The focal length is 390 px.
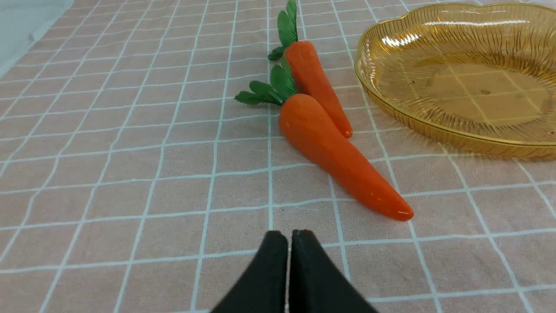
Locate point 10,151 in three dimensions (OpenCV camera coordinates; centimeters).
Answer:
(-25.1, -1.0, 36.6)

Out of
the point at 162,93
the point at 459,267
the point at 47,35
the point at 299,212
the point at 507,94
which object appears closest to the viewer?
the point at 459,267

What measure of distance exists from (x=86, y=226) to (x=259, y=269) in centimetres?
24.5

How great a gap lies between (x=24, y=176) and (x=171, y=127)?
13.0 cm

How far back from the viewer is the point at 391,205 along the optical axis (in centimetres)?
26.3

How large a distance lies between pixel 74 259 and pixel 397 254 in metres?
0.22

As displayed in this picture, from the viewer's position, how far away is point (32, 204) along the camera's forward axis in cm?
31.3

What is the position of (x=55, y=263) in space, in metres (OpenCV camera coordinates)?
(-0.153, 0.069, 0.269)

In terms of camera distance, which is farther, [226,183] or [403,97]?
[403,97]

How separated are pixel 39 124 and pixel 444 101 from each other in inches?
15.61

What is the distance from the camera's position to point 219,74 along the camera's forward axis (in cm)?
44.1

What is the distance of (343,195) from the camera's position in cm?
29.2

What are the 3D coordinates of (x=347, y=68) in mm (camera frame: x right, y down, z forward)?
(74, -102, 429)

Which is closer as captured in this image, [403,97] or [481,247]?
[481,247]

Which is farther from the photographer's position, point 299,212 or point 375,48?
point 375,48

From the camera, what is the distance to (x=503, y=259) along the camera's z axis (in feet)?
0.79

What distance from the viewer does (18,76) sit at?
1.552ft

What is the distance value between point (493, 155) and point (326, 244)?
155mm

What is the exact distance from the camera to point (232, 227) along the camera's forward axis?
0.28 m

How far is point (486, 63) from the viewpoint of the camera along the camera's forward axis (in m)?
0.41

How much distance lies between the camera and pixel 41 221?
299mm

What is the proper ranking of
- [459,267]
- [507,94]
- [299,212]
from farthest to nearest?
1. [507,94]
2. [299,212]
3. [459,267]

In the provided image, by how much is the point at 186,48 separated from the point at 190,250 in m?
0.31
